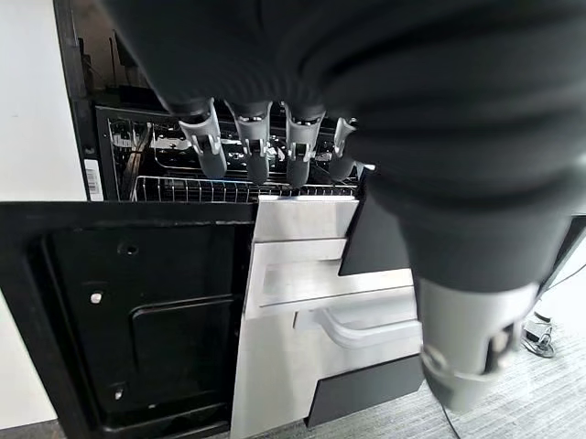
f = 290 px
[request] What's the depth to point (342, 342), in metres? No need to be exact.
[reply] 0.25 m
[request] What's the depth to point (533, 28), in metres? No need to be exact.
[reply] 0.04 m
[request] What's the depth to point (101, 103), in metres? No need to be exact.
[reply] 0.32 m
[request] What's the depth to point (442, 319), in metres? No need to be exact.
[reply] 0.07 m
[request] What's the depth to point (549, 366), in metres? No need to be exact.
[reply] 0.91 m
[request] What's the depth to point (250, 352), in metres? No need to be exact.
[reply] 0.24 m
